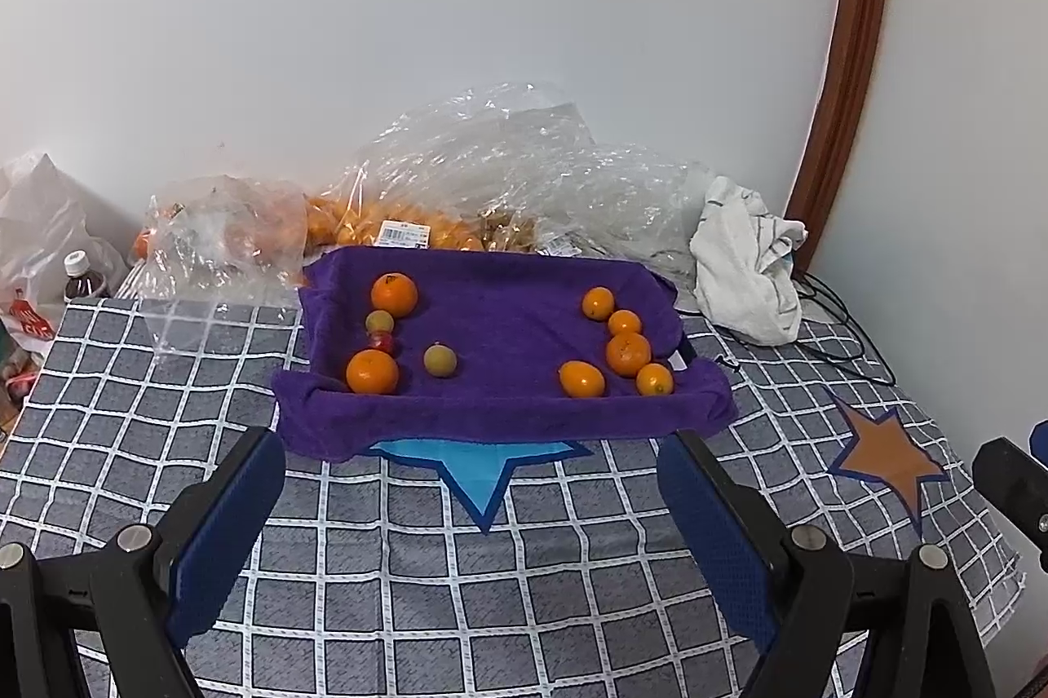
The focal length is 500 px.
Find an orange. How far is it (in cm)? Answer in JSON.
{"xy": [373, 371], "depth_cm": 37.0}
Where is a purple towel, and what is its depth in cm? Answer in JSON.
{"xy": [509, 312], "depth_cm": 49.1}
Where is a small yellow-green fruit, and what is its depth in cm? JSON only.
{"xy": [440, 360], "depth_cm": 40.0}
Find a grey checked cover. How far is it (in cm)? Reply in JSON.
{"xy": [382, 643], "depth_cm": 22.7}
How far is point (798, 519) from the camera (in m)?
0.31
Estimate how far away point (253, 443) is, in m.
0.10
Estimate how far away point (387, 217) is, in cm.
56.3
